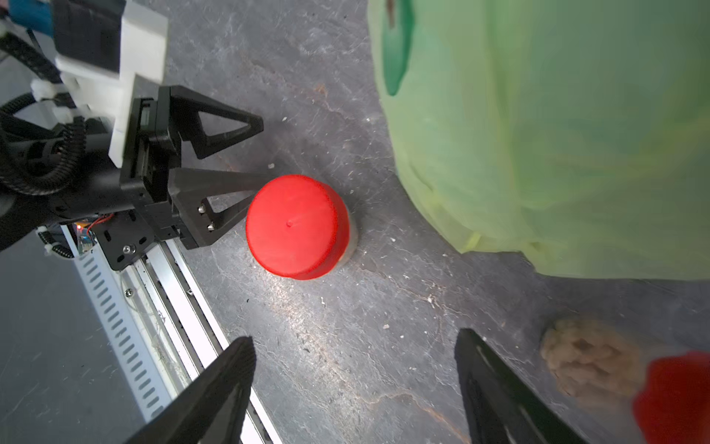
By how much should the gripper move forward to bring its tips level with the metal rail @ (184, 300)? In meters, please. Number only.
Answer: 0.164
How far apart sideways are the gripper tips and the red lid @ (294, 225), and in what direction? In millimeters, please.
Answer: left: 38
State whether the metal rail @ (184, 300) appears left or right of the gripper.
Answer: left
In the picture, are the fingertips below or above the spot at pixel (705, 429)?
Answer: above
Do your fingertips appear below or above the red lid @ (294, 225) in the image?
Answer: below
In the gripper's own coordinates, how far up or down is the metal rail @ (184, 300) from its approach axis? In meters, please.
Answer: down: 0.135
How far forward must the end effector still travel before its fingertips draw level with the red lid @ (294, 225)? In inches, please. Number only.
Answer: 3.2
